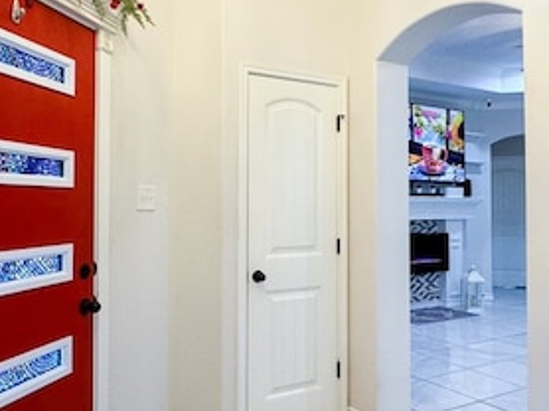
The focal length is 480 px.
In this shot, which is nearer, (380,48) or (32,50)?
(32,50)

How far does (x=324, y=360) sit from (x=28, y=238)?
80.1 inches

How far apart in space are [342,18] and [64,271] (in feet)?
7.88

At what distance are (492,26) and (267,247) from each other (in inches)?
146

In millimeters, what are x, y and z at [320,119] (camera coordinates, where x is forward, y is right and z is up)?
(3174, 296, 525)

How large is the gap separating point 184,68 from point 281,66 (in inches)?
23.1

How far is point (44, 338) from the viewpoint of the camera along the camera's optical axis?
176 centimetres

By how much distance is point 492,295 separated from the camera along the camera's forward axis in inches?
337

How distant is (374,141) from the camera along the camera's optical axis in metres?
3.07

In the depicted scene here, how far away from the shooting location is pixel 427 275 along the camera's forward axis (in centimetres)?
765

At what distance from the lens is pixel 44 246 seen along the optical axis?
5.88ft

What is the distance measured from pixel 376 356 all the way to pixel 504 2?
2.03m

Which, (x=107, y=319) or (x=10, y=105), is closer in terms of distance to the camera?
(x=10, y=105)

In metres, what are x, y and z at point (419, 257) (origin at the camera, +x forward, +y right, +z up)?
(7.44, 2.25, -0.88)

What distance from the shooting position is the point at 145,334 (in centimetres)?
249

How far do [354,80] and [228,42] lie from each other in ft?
2.94

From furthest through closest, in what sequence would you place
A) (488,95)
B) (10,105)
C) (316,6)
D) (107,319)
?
(488,95) → (316,6) → (107,319) → (10,105)

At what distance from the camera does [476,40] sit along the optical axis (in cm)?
549

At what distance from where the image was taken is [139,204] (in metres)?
2.49

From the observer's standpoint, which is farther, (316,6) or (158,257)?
(316,6)

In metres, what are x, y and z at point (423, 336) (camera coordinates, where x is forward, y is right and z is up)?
(5.68, 1.80, -1.63)

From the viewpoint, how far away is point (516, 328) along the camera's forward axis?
6.14 metres

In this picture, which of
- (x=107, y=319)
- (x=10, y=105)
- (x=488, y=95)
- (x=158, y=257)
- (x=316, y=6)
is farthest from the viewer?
(x=488, y=95)
